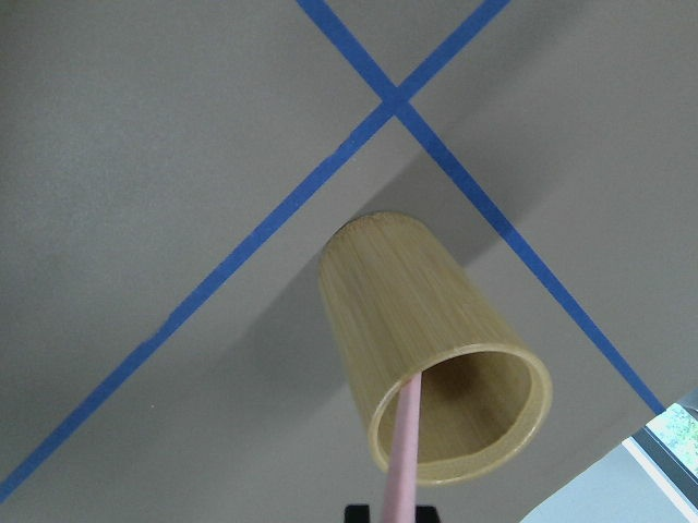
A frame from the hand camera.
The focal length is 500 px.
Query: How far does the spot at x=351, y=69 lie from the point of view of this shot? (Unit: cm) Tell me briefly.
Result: The camera depth at the spot at x=351, y=69 is 25.4 cm.
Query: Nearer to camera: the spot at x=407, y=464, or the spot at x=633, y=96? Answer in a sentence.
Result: Of the two, the spot at x=407, y=464 and the spot at x=633, y=96, the one nearest the camera is the spot at x=407, y=464.
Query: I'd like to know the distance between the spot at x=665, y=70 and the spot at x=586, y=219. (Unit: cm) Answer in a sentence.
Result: From the spot at x=665, y=70 to the spot at x=586, y=219 it is 9.7 cm.
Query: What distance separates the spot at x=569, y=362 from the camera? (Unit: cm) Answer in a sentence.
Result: Measured from the camera, the spot at x=569, y=362 is 39.4 cm away.
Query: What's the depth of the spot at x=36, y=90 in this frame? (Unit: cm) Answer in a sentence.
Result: The distance from the camera to the spot at x=36, y=90 is 22.8 cm.
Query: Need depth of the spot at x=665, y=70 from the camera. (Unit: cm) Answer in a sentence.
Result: The range from the camera to the spot at x=665, y=70 is 29.3 cm.
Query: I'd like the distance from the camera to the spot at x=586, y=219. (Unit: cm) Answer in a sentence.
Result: The distance from the camera to the spot at x=586, y=219 is 33.2 cm.
